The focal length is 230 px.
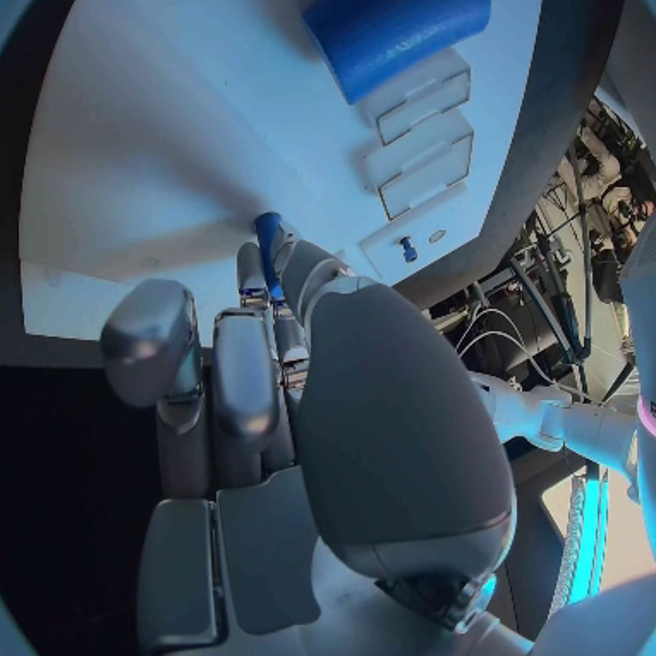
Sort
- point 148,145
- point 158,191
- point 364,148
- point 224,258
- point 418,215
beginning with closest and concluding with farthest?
1. point 148,145
2. point 158,191
3. point 364,148
4. point 224,258
5. point 418,215

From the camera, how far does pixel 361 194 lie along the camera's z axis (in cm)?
15.7

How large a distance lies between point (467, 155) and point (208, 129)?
6.04 inches

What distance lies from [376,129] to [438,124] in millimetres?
38

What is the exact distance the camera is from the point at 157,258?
0.126 m

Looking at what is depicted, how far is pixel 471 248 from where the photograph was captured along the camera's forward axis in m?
0.353

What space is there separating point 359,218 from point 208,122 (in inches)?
5.14

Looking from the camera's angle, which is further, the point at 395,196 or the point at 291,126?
the point at 395,196

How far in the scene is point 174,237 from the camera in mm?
122

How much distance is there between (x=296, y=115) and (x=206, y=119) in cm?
4.2

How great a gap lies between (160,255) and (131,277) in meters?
0.030

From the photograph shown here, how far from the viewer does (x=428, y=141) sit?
0.110m

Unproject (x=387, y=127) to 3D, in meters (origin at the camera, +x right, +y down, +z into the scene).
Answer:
(0.031, -0.084, 0.101)

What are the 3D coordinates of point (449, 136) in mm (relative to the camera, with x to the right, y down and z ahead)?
(72, -91, 107)

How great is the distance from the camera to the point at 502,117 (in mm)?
117

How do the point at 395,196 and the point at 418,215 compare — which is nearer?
the point at 395,196

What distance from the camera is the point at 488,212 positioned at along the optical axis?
0.831 feet

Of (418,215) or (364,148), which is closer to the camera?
(364,148)

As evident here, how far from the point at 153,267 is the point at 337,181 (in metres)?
0.134

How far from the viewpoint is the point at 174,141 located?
77mm

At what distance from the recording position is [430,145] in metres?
0.112

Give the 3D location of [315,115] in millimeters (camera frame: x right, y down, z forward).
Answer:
(-7, -84, 95)

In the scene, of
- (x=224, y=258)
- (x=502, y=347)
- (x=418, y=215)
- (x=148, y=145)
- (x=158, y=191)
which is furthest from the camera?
(x=502, y=347)
